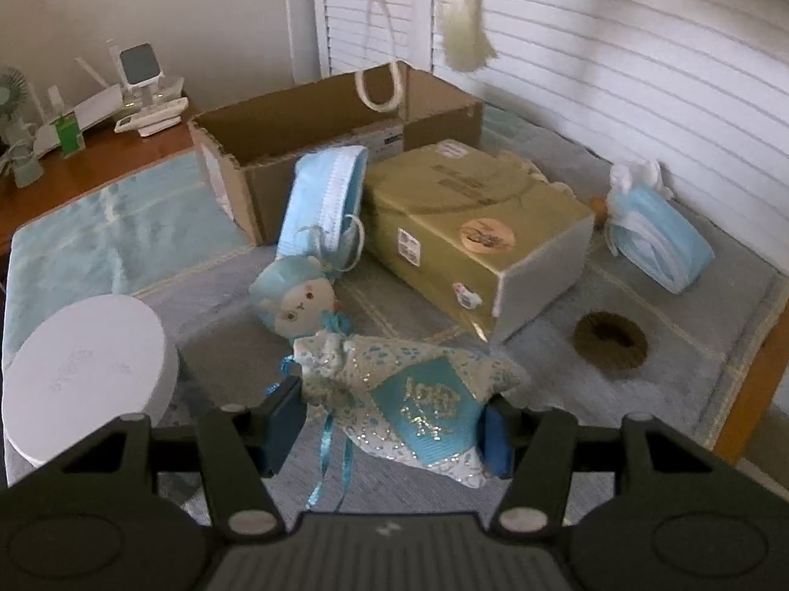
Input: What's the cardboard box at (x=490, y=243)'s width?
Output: Around 146 millimeters.
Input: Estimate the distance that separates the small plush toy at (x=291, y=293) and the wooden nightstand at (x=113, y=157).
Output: Around 568 millimeters.
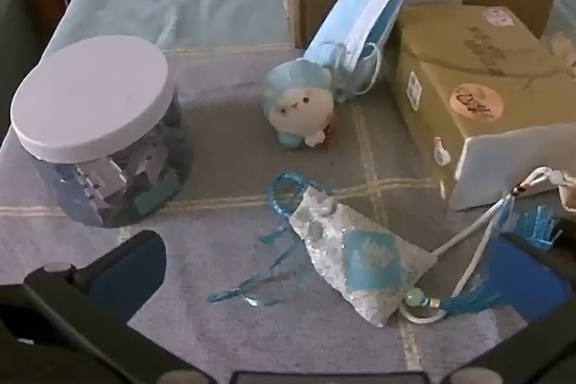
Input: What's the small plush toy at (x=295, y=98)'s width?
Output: Around 44 millimeters.
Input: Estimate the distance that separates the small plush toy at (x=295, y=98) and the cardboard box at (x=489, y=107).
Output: Around 114 millimeters.
